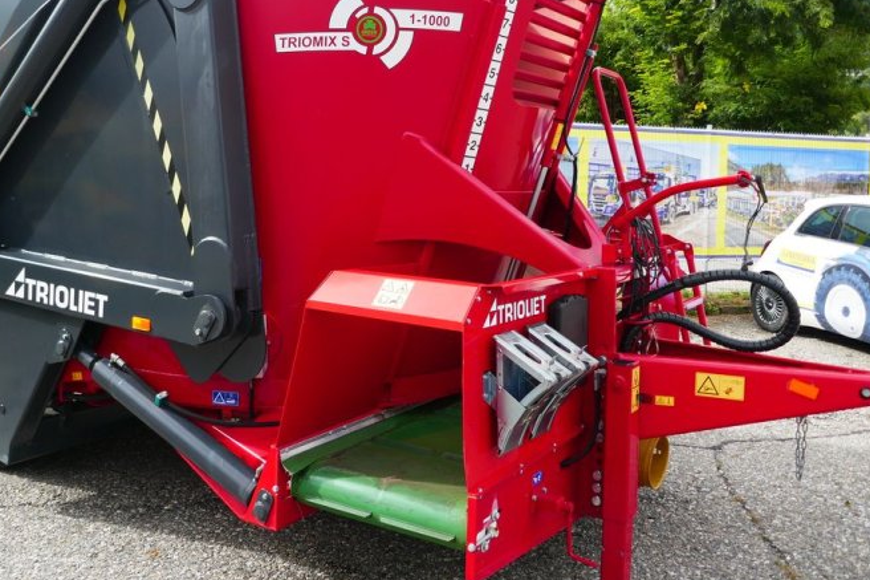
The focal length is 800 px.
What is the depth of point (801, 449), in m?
3.033
